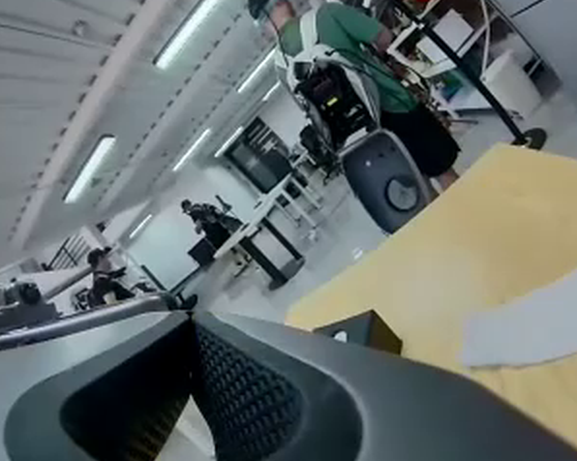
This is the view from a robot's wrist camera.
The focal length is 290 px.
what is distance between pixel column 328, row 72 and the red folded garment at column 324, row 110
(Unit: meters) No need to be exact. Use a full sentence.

This image doesn't seem to have a red folded garment in it.

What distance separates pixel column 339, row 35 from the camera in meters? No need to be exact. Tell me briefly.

Maybe 1.1 m.

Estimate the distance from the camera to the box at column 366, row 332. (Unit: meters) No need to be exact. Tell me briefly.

Looks like 0.4 m.

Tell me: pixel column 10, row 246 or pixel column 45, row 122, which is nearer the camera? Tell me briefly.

It looks like pixel column 45, row 122 is nearer.

